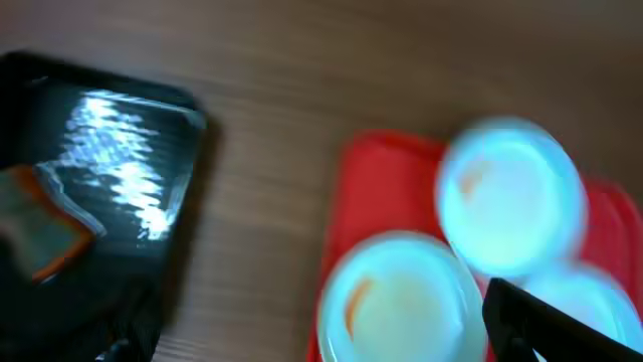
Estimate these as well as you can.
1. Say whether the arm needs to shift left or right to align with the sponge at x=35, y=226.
Left.
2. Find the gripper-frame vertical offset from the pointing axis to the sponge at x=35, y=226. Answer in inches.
3.8 inches down.
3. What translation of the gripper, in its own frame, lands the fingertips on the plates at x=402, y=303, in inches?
3.5 inches right, 8.1 inches down and 7.6 inches forward.
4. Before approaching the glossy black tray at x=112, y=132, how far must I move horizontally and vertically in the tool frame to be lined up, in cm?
21.8 centimetres left and 2.9 centimetres down.
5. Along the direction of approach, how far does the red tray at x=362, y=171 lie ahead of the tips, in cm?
Approximately 27.3 centimetres.
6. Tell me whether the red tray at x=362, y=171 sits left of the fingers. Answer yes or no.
No.
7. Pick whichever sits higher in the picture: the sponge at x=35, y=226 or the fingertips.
The sponge at x=35, y=226.
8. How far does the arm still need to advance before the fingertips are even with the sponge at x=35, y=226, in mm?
Approximately 177 millimetres.
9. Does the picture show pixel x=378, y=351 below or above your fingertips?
Below.
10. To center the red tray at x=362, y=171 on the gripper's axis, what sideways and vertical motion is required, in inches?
1.8 inches right and 3.2 inches down.
